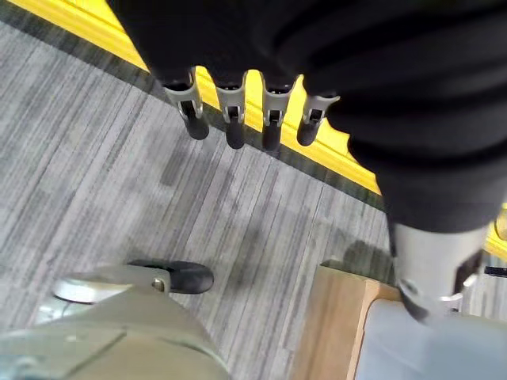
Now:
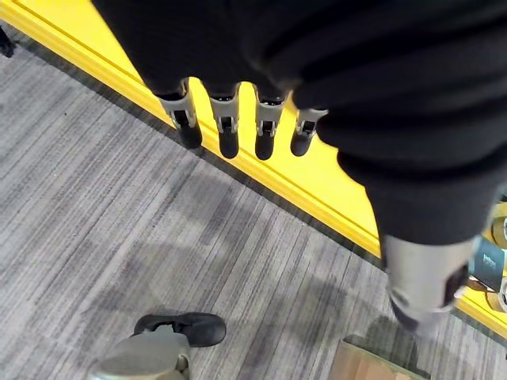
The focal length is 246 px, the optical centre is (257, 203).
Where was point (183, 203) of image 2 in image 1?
[136, 144]
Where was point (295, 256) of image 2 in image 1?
[266, 190]
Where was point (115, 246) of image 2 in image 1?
[70, 194]
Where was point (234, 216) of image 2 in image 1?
[195, 154]
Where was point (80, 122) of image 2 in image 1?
[9, 65]
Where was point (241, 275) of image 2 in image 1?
[210, 213]
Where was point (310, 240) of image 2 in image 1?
[280, 174]
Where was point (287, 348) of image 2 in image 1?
[266, 277]
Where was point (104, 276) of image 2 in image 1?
[65, 225]
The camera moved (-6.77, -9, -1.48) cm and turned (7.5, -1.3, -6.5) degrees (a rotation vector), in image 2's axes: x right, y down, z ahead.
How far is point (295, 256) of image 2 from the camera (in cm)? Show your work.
Match in image 1: (266, 190)
Lens distortion: small
Corrected for the turn = (266, 190) rotated by (-7.5, 1.3, 6.5) degrees = (271, 224)
Parallax in y = 224 - 256 = -32 px
Pixels from centre = 224 - 203 = 21 px
Depth = (focal length × move down - pixels from centre × move ahead) / parallax = (246 × (-9) - 21 × (-1.48)) / (-32) = (-2214 - (-31.08)) / (-32) = -2182.92 / (-32) = 68.2 cm
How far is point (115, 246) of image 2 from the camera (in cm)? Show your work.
Match in image 1: (70, 194)
Lens distortion: small
Corrected for the turn = (70, 194) rotated by (-7.5, 1.3, 6.5) degrees = (79, 206)
Parallax in y = 206 - 246 = -40 px
Pixels from centre = 206 - 203 = 3 px
Depth = (focal length × move down - pixels from centre × move ahead) / parallax = (246 × (-9) - 3 × (-1.48)) / (-40) = (-2214 - (-4.44)) / (-40) = -2209.56 / (-40) = 55.2 cm
